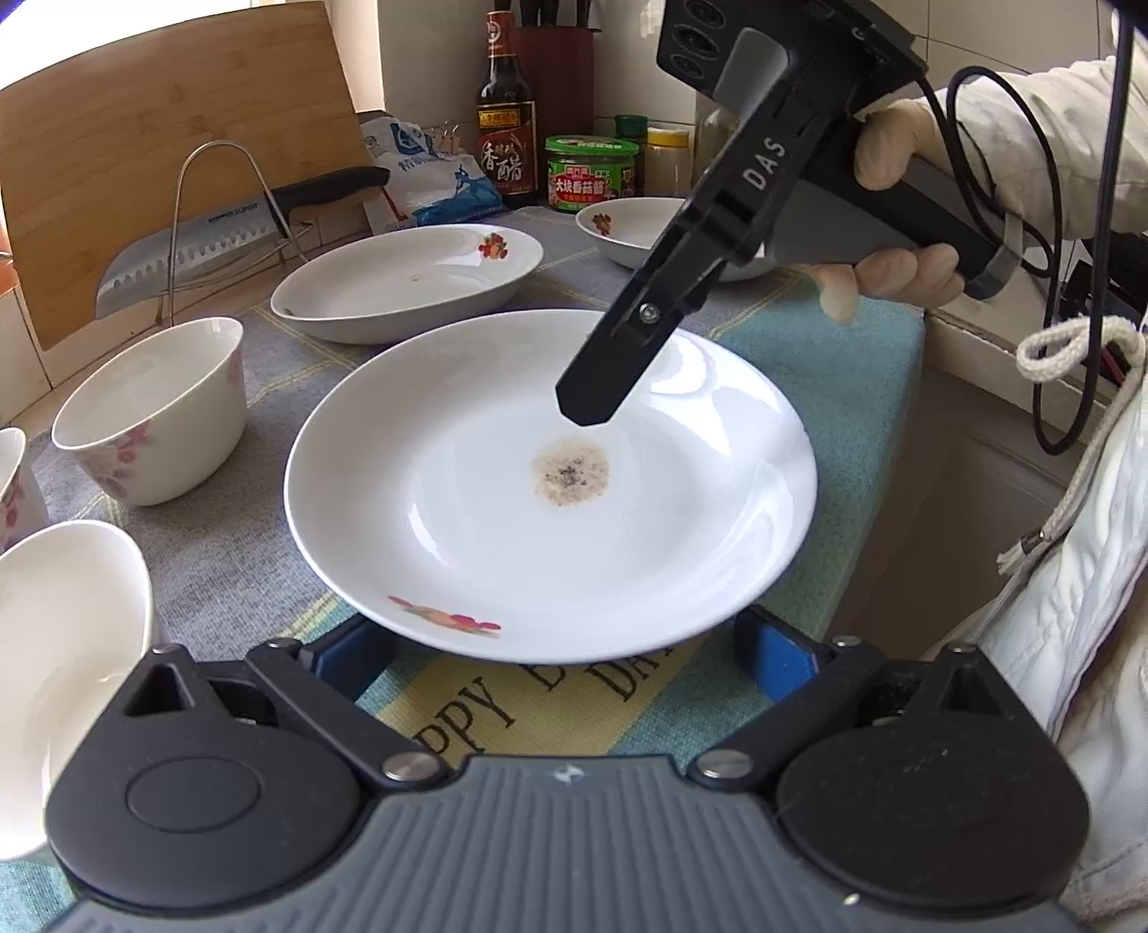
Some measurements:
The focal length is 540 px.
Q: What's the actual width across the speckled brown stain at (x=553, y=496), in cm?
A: 2.8 cm
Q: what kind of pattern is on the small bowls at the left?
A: They have a pink floral pattern on the outside.
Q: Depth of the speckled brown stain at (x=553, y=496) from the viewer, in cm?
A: 18.8 cm
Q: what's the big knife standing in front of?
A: a wooden cutting board
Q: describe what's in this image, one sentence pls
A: A gripper faces a white plate on a cloth-covered kitchen surface, with a second handheld gripper reaching in from the right and bowls, condiments, a knife and a cutting board around it.
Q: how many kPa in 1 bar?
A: 1 bar is 100 kPa.
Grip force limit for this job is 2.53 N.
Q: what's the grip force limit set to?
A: The grip force limit is 2.53 N.
